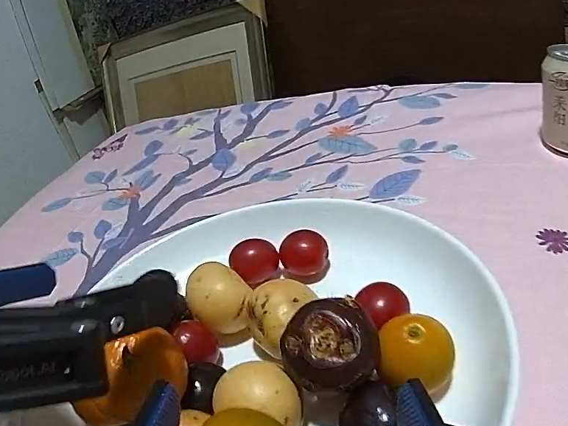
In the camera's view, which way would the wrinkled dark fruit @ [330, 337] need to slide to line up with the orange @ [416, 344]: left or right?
Right.
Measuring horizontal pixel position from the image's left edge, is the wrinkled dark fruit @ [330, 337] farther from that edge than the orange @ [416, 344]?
No.
